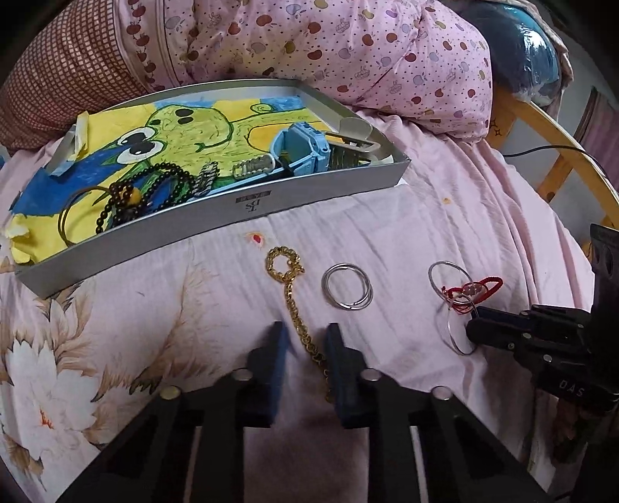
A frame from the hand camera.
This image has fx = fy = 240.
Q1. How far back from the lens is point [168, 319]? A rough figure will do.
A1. approx. 11 cm

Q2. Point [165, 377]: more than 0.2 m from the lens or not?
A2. no

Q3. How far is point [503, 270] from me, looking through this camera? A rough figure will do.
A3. approx. 18 cm

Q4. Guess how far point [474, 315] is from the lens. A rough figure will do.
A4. approx. 14 cm

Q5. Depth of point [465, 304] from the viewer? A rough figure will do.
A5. approx. 15 cm

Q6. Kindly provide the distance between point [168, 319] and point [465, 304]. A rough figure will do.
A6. approx. 20 cm

